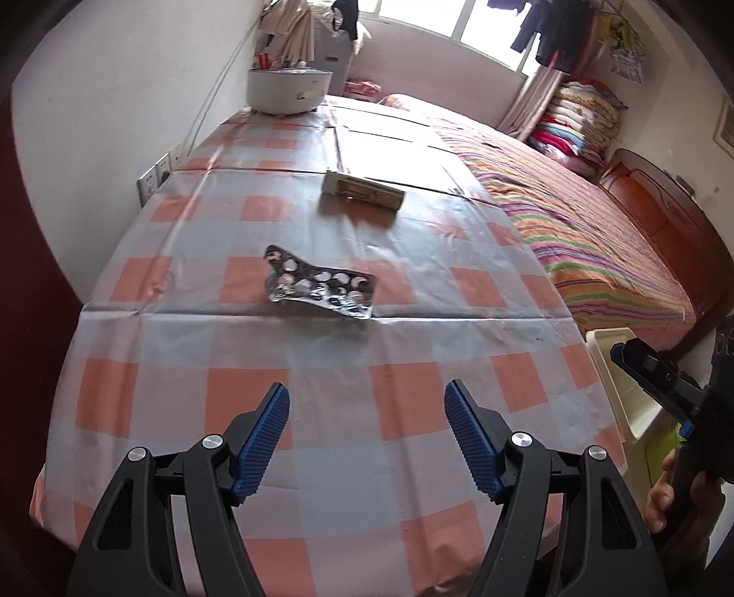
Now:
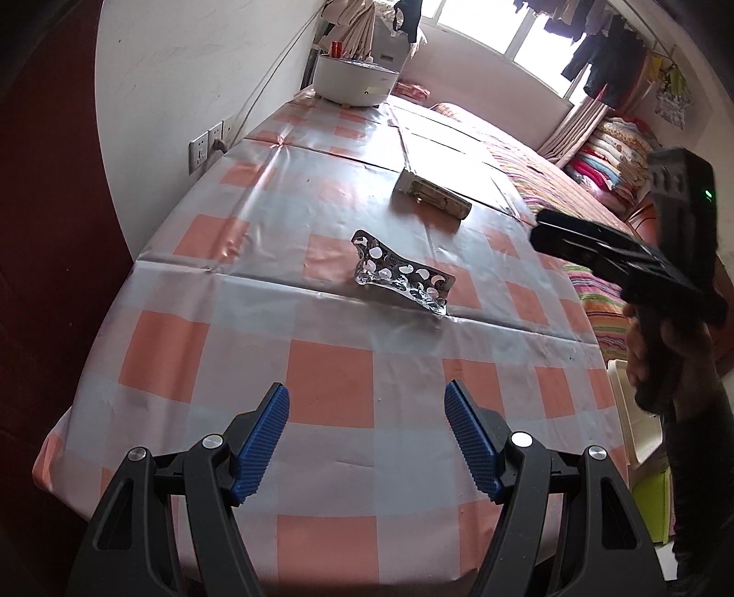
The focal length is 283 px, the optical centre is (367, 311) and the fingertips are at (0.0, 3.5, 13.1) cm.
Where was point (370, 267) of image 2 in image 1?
[287, 281]
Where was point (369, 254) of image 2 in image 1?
[282, 268]
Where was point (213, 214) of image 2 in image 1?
[141, 255]
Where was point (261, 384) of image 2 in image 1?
[184, 414]
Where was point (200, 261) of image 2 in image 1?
[130, 304]
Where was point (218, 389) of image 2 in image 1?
[149, 422]
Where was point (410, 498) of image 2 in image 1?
[342, 519]
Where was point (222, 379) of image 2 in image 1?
[152, 413]
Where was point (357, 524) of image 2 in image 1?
[286, 546]
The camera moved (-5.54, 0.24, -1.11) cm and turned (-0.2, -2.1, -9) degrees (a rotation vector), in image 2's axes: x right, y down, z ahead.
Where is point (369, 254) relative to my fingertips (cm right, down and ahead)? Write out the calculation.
In image 1: (282, 268)
Lens distortion: small
With the camera's turn undone = (282, 268) rotated by (0.2, 2.1, 9) degrees = (301, 256)
Shift in x = 301 - 369 = -68 px
Pixels from centre = 301 - 367 = -66 px
Depth = (focal length × move right - pixels from centre × move ahead) / shift = (283 × (-5.54) - (-66) × (-1.11)) / (-68) = (-1567.82 - 73.26) / (-68) = -1641.08 / (-68) = 24.1 cm
Right of the camera = (x - centre x) × depth / focal length = (369 - 367) × 24.1 / 283 = 0.2 cm
Down from the camera = (y - centre y) × depth / focal length = (254 - 311) × 24.1 / 283 = -4.9 cm
From the fingertips = (right, down, depth) - fingertips = (0.2, -4.9, 24.1) - (0.0, 3.5, 13.1) = (0.2, -8.4, 11.0) cm
If I closed now, would that point be between the fingertips? no
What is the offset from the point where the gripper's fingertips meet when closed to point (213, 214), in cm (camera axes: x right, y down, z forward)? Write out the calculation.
In image 1: (141, 255)
Lens distortion: too large to triangulate
Depth by eye ≈ 22.3 cm
Right of the camera ≈ -14.3 cm
Down from the camera ≈ -9.1 cm
From the fingertips = (right, down, depth) - fingertips = (-14.3, -9.1, 22.3) - (0.0, 3.5, 13.1) = (-14.3, -12.6, 9.2) cm
If I closed now, would that point be between the fingertips? no
